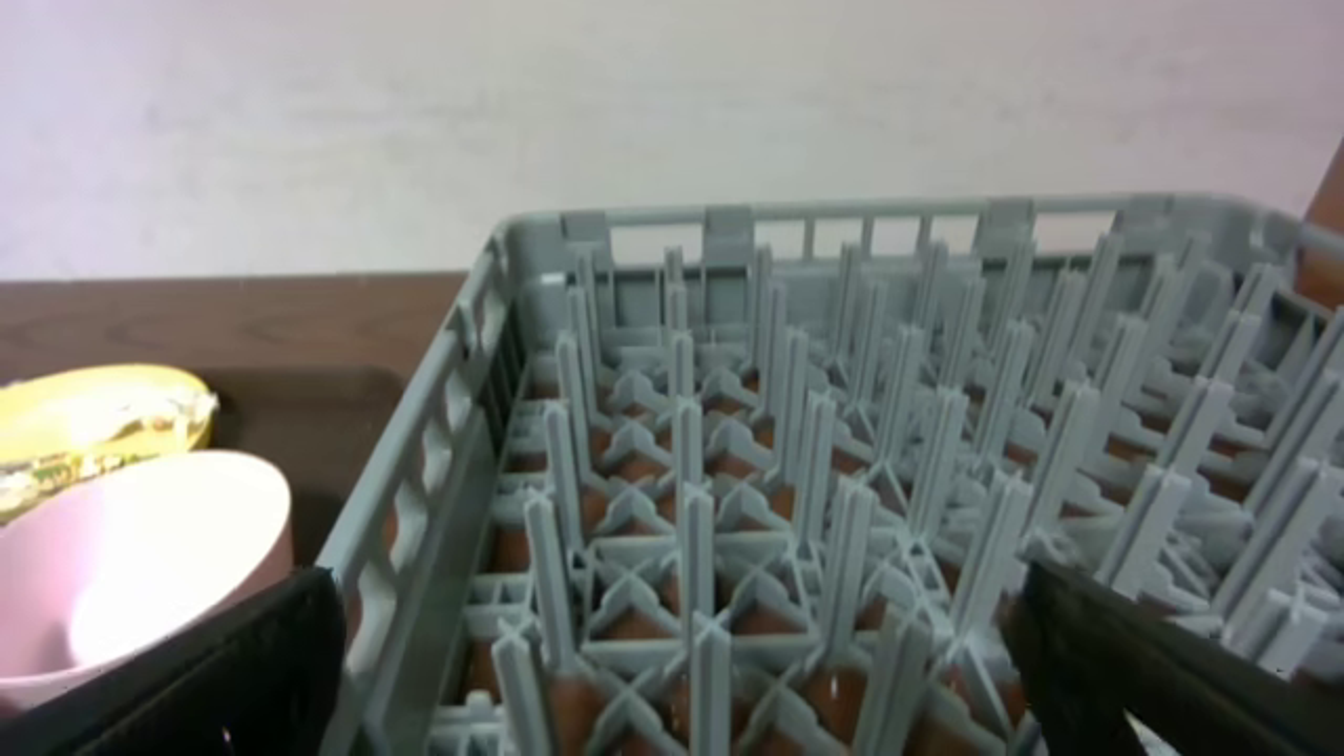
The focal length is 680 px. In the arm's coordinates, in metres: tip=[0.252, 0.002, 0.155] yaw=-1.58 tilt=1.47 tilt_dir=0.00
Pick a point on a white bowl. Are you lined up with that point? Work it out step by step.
White bowl: pixel (127, 565)
Going straight down, the gripper lands: below the image
Gap right in the image ≈ -0.255 m
Gap up in the image ≈ 0.155 m
Image right, in the arm's axes = (cos(yaw), sin(yaw)) = (cos(-1.58), sin(-1.58)) = (-0.009, -1.000)
Image up, in the arm's axes = (-sin(yaw), cos(yaw)) = (1.000, -0.009)
Move = gap right · image right + gap up · image up = -0.255 · (-0.009, -1.000) + 0.155 · (1.000, -0.009) = (0.157, 0.254) m
Target = tip + move = (0.252, 0.002) + (0.157, 0.254) = (0.409, 0.256) m
Length of the move = √(0.157² + 0.254²) = 0.299 m
Lined up (within 0.02 m)? 0.299 ≥ 0.02, so no
